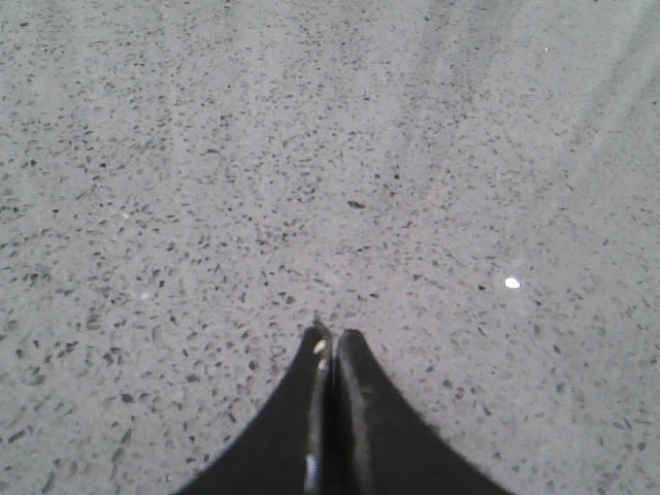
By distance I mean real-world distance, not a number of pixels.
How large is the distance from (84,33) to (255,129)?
0.311 ft

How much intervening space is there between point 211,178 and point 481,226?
0.10 metres

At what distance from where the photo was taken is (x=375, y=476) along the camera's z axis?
0.212 ft

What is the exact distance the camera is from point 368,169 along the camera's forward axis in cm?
19.5

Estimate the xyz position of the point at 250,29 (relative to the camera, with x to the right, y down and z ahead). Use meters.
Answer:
(-0.041, -0.101, 0.248)

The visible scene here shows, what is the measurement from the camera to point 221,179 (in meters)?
0.18

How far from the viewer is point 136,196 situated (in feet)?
0.55

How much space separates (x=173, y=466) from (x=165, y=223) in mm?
75

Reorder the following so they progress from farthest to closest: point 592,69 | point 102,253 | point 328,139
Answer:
point 592,69
point 328,139
point 102,253

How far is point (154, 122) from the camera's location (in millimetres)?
193

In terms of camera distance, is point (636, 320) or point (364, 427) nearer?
point (364, 427)

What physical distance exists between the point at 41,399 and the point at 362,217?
108mm

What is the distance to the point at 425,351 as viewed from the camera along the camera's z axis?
0.15 m

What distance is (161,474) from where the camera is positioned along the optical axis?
0.380 feet

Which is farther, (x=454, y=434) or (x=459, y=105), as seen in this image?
(x=459, y=105)

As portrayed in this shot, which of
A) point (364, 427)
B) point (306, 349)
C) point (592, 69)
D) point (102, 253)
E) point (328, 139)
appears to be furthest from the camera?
point (592, 69)

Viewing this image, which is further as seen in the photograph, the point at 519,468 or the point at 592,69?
the point at 592,69

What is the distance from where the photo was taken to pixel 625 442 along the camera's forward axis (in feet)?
0.46

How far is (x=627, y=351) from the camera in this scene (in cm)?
15.9

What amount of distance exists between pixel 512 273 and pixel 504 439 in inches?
2.27

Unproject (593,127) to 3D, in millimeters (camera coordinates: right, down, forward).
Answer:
(122, -51, 240)

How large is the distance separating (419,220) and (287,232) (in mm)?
48

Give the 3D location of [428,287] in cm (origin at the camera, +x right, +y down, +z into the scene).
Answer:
(3.1, 1.6, 16.3)
